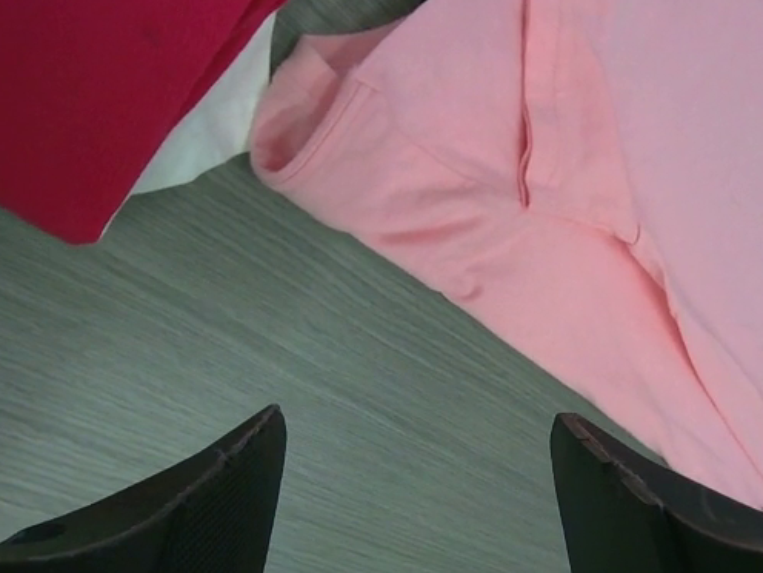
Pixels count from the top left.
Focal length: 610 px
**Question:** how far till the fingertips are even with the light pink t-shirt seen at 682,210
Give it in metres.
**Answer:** 0.241

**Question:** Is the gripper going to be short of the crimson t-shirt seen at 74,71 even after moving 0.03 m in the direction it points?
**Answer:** yes

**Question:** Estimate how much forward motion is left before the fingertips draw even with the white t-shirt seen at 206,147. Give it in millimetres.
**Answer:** 111

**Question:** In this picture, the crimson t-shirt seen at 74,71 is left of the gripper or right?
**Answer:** left

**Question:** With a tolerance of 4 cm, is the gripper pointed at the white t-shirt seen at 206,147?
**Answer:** no

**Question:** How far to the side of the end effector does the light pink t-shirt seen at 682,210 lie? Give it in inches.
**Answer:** 6.6 right

